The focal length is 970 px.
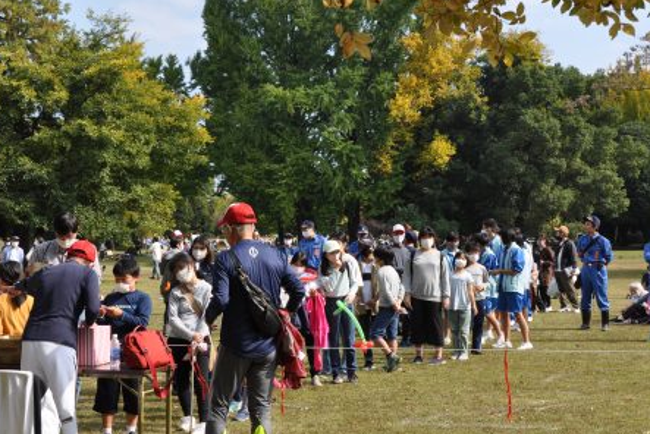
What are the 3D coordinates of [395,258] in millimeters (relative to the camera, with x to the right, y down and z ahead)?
(1099, 653, 15142)

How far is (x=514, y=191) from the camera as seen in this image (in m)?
54.5

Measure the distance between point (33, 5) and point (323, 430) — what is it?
42.9 metres

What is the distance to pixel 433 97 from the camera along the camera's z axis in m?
54.2

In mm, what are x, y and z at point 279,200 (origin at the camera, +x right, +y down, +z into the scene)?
(-2343, -869, 49808)

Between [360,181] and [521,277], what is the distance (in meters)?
34.9

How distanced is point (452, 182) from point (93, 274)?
4869cm

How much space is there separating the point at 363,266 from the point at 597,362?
12.1 feet

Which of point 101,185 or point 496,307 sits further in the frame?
point 101,185

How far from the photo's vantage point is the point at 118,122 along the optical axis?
43.0 m

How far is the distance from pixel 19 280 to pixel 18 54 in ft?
117

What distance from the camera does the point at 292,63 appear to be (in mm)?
51832

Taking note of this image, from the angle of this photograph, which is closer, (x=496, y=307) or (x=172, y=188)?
(x=496, y=307)

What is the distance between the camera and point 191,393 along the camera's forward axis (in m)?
9.15

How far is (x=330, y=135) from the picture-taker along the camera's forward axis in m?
48.9

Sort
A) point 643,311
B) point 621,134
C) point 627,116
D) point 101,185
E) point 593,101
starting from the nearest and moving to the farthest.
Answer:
point 643,311
point 101,185
point 593,101
point 621,134
point 627,116

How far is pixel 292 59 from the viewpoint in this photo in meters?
51.6

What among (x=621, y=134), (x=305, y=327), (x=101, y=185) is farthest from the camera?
(x=621, y=134)

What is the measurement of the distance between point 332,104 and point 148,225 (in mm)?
11292

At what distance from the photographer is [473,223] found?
183ft

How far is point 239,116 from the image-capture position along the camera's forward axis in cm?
4980

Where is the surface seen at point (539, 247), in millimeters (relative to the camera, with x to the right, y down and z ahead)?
(5513, 774, 25039)

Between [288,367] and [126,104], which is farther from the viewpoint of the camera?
[126,104]
